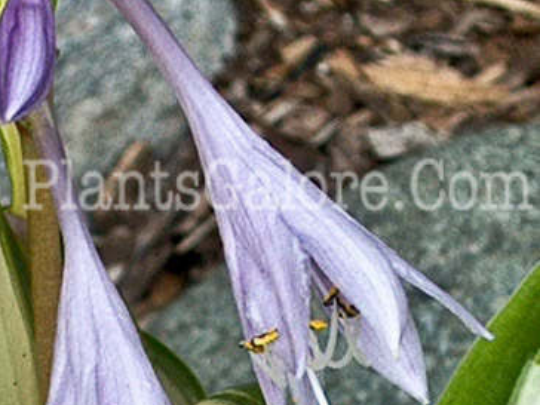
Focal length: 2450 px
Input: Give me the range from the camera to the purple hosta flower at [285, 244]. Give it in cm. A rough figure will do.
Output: roughly 21 centimeters
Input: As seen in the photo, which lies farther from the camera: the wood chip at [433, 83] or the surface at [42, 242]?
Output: the wood chip at [433, 83]
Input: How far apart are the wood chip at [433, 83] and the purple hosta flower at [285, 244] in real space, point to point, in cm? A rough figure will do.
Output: roughly 28 centimeters
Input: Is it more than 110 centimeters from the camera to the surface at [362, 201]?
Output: nope
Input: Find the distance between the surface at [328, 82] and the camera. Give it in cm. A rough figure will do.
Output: roughly 49 centimeters
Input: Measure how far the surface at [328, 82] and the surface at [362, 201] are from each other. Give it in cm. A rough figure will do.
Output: roughly 5 centimeters
